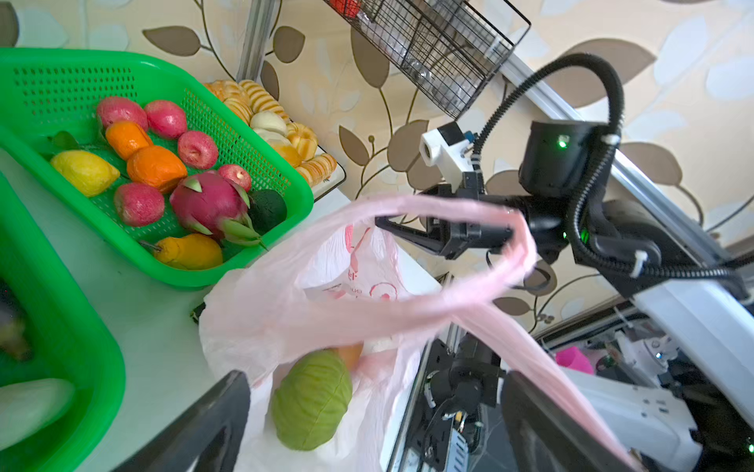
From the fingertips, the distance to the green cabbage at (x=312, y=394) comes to 21.7 centimetres.
